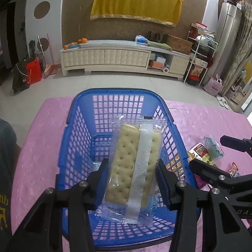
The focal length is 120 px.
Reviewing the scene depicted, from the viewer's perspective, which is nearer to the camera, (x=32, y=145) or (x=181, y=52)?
(x=32, y=145)

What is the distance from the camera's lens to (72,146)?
0.549 ft

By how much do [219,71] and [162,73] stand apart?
1007 millimetres

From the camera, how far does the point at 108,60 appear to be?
1.299 metres

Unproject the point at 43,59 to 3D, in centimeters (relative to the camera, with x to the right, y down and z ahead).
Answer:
(-126.9, -102.8, 127.1)

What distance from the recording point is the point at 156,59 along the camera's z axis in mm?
1347

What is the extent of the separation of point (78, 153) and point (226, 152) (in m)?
0.460

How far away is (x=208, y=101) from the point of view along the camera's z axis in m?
1.342

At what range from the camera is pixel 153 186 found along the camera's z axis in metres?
0.100

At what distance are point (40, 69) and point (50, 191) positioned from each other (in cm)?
193.1

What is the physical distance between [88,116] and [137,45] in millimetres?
1336

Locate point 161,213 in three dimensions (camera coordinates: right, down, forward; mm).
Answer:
(62, 157, 165)

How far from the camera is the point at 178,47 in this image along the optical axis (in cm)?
122.4

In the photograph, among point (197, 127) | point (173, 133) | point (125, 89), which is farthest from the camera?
point (197, 127)

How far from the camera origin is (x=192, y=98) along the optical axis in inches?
51.85

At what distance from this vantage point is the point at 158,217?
165mm

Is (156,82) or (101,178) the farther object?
(156,82)
